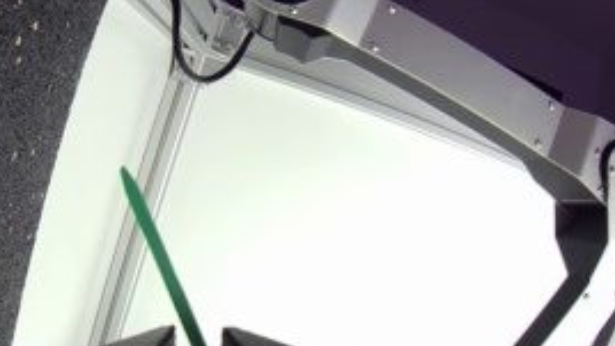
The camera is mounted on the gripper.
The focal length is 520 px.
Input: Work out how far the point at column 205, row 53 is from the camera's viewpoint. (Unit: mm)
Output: 676
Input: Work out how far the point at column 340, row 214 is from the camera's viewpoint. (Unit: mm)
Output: 762
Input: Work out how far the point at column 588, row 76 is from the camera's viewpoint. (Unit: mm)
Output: 2553
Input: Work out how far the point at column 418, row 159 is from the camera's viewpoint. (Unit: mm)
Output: 765
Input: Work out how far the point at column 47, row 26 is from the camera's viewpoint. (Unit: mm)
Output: 270
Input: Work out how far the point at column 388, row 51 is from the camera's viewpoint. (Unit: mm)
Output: 330
